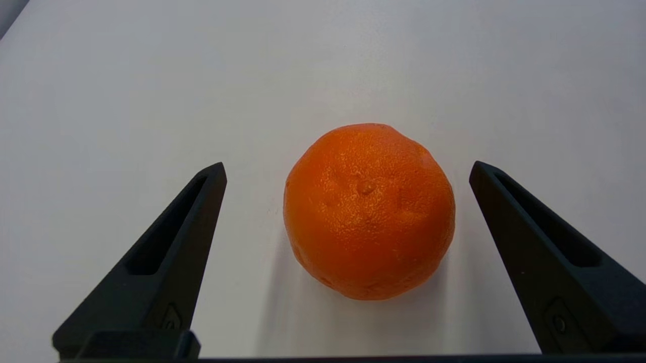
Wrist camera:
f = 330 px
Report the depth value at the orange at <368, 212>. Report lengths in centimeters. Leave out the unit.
11.2
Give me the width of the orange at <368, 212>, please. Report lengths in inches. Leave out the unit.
2.7
